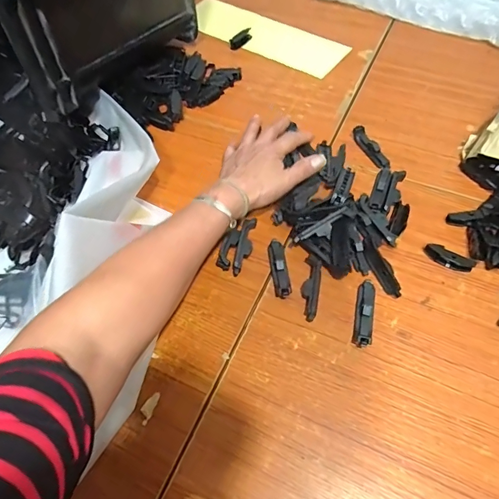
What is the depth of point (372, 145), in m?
0.525
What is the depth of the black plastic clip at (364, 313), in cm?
41.2
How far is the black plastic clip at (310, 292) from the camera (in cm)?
42.7
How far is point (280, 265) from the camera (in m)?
0.438
